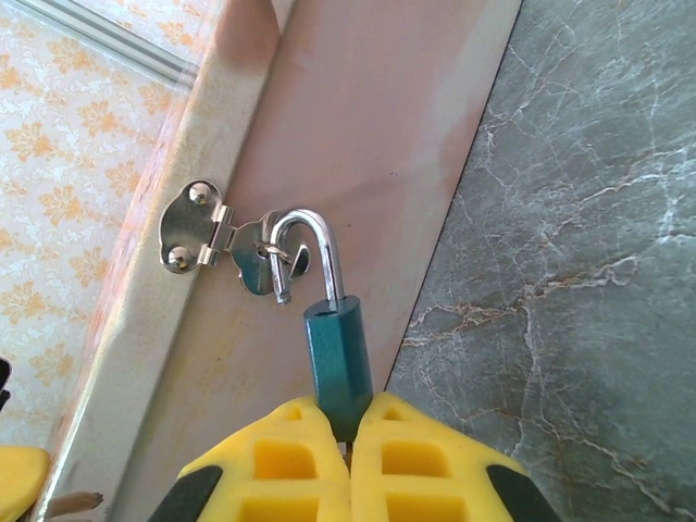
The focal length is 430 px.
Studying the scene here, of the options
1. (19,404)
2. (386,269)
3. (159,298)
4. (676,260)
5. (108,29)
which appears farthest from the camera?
(108,29)

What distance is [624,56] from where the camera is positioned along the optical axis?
0.107 meters

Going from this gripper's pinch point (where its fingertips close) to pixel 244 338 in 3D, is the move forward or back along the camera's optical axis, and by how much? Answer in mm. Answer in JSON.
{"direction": "forward", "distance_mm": 27}

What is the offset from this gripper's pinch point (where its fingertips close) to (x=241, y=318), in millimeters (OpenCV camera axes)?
(-31, -18, 24)

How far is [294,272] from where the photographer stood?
0.115 metres

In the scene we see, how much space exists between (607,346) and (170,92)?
75.3 cm

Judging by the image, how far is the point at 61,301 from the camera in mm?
596

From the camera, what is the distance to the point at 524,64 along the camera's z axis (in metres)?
0.137

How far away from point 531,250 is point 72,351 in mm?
674

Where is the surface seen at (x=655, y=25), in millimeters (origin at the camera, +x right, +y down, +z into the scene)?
(74, -57, 103)

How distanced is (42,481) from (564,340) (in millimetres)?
160

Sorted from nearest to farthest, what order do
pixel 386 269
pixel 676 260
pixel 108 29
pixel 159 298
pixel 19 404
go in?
pixel 676 260, pixel 159 298, pixel 386 269, pixel 19 404, pixel 108 29

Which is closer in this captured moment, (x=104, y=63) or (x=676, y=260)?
(x=676, y=260)

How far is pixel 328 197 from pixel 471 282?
0.049 meters

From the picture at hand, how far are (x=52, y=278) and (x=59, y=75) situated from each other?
0.294 metres

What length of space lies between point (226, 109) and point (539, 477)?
0.109 metres

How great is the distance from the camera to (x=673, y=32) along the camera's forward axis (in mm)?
99

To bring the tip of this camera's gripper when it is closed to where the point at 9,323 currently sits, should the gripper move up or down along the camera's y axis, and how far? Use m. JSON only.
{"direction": "down", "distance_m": 0.053}

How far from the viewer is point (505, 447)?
10.0 centimetres

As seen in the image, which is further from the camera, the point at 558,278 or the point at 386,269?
the point at 386,269

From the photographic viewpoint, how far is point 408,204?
136 millimetres

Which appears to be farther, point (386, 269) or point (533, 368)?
point (386, 269)

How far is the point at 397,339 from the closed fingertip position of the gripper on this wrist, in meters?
0.053

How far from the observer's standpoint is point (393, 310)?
14.0cm

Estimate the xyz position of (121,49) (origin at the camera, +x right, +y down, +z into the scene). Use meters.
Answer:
(-0.350, -0.314, 0.636)

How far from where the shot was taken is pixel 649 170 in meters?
0.093

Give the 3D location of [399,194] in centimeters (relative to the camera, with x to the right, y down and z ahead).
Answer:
(1.5, -2.0, 13.4)
